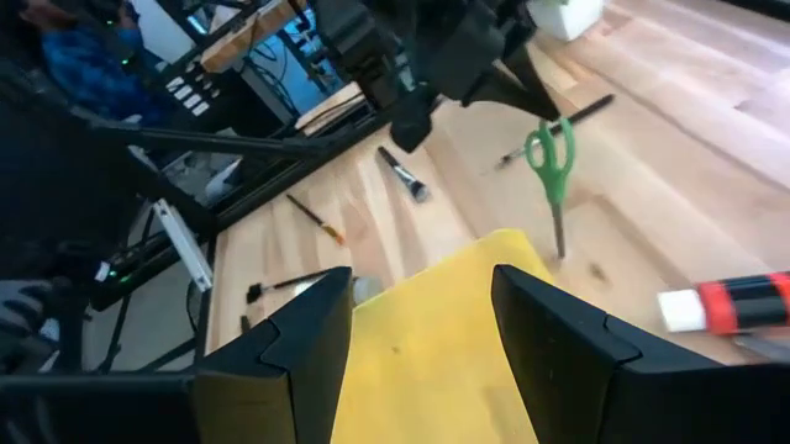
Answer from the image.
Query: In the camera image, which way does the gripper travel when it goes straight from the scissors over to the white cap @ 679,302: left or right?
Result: right
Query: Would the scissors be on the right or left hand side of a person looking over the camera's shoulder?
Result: right
